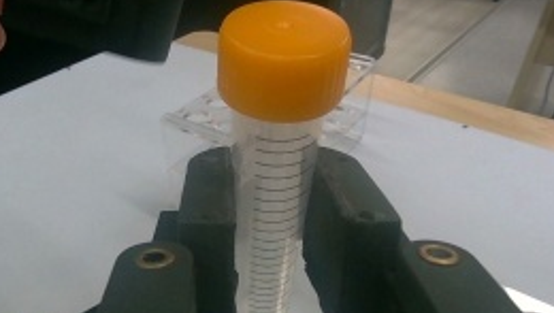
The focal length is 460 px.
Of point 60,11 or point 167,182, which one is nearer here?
point 60,11

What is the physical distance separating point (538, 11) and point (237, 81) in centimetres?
347.0

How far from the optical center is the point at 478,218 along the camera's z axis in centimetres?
33.0

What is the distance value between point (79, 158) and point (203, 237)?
33.1 cm

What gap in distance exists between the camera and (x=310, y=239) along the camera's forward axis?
0.095 m

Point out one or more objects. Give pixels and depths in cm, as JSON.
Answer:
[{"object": "orange-capped tube", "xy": [278, 203], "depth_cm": 8.7}]

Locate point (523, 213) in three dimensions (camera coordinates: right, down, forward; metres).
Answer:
(0.170, 0.041, 0.335)

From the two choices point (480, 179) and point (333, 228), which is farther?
point (480, 179)

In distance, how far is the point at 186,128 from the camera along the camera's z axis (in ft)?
0.926

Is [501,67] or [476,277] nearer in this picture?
[476,277]

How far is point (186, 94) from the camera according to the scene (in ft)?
1.538

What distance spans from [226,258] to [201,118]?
225mm

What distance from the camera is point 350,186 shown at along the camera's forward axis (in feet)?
0.283

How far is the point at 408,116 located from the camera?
1.456 ft

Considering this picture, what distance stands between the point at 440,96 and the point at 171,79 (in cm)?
29.0

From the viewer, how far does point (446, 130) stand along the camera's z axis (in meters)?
0.425

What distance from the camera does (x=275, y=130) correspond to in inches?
2.92

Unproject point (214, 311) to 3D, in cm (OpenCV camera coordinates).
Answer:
(-1.1, 2.7, 7.8)
